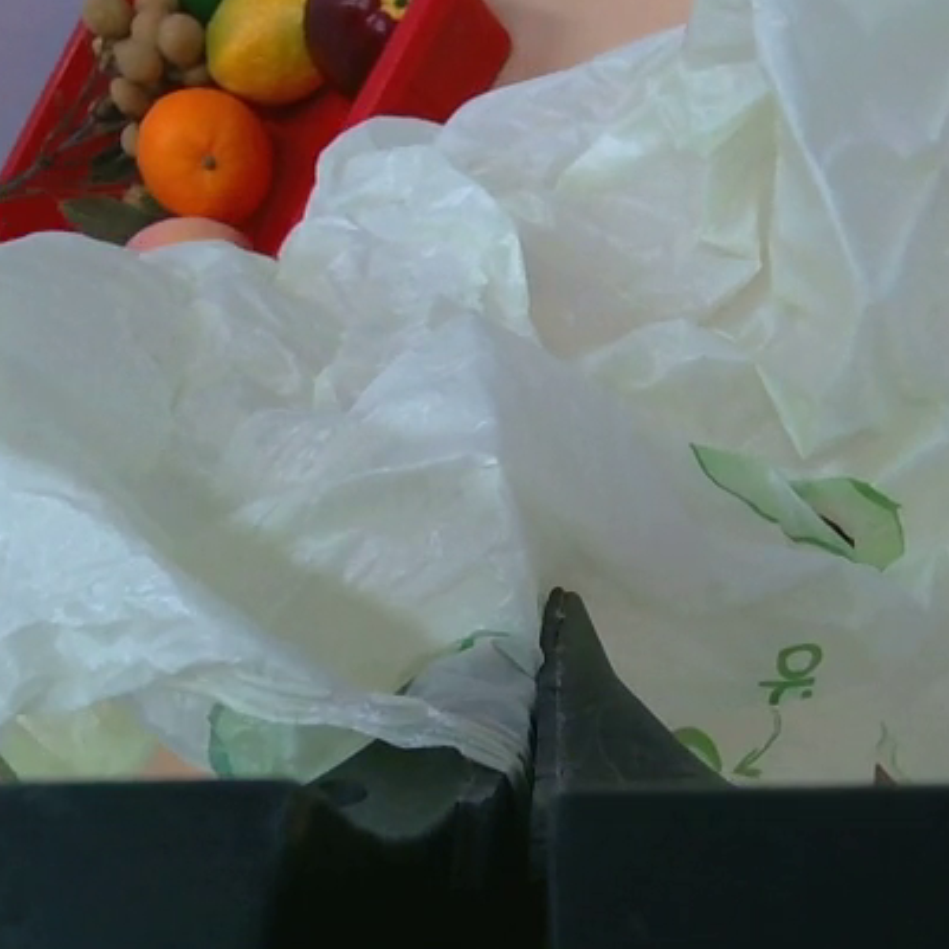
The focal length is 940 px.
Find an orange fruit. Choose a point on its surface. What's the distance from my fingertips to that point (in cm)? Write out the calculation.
Where the fingertips would meet: pixel (546, 615), depth ≈ 14.9 cm
Orange fruit: pixel (204, 145), depth ≈ 52.1 cm
Forward = object depth − fingertip depth = 52.1 − 14.9 = 37.2 cm
Right of the fingertips ≈ -20.5 cm
Down from the fingertips ≈ -21.5 cm
Straight-line distance = √(forward² + right² + down²) = √(37.2² + (-20.5)² + (-21.5)²) = 47.6 cm
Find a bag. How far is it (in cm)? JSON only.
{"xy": [888, 429], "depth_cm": 19.0}
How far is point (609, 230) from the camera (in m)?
0.20
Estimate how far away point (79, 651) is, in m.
0.12
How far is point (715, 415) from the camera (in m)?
0.19
